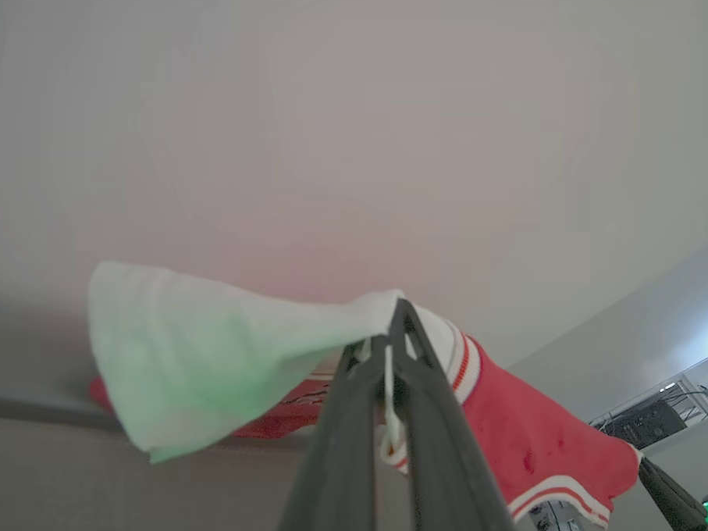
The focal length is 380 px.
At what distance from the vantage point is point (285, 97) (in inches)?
9.81

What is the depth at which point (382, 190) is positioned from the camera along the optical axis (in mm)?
317

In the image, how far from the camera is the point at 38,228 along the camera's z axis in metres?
0.271

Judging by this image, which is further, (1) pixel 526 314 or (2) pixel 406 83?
(1) pixel 526 314

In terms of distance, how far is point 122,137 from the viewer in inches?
9.57

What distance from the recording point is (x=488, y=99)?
0.946 feet

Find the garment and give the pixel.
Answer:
(539,436)

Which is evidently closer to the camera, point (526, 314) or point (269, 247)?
point (269, 247)

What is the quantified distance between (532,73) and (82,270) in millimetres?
378

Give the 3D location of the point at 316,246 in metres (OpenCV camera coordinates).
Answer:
(-0.033, -0.017, 0.341)

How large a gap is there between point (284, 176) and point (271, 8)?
0.355ft

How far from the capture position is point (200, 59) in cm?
22.4

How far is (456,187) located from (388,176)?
2.67 inches

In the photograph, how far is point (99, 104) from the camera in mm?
228

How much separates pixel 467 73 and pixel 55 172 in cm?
28.1

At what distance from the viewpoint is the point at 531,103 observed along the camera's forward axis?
0.304 m

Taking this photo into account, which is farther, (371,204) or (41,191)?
(371,204)

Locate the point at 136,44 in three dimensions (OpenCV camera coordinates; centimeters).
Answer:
(-12.0, -12.2, 21.4)
